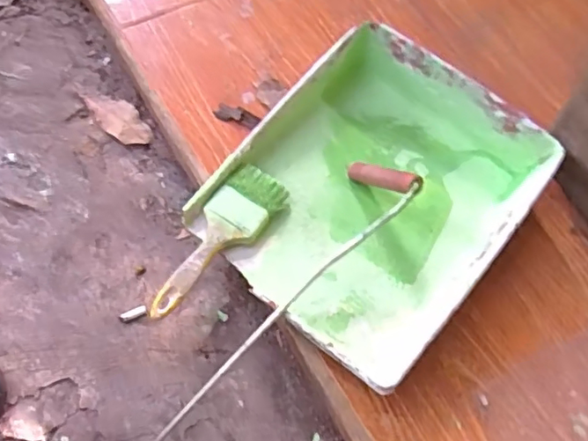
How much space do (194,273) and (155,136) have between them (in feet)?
0.768

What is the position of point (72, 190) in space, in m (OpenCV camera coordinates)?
(-0.271, -0.037, 0.673)

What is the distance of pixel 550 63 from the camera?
876 mm

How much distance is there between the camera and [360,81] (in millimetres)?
757

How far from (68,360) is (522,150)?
1.900 ft

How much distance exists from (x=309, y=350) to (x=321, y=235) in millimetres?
128

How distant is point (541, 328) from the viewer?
2.214 ft

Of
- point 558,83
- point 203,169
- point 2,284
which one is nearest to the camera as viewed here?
point 2,284

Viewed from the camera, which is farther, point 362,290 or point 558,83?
point 558,83

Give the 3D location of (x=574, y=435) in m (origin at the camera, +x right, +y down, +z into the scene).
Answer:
(0.286, 0.223, 0.629)

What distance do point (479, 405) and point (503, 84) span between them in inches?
18.72

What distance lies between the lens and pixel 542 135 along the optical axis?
0.696 meters

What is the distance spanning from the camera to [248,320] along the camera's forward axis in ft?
2.110

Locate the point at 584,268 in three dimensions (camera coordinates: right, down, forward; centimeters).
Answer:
(33.3, 5.7, 71.9)

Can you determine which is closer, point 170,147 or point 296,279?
point 296,279

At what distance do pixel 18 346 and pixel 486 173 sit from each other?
1.932 ft

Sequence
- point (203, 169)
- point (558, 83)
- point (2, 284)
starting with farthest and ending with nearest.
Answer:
point (558, 83)
point (203, 169)
point (2, 284)

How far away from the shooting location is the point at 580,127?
0.708 metres

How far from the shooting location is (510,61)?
877 mm

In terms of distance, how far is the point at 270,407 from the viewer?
1.987 feet

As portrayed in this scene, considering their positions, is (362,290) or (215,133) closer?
(362,290)

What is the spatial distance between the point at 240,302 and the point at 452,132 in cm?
34.1

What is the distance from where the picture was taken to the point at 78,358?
58.6 cm
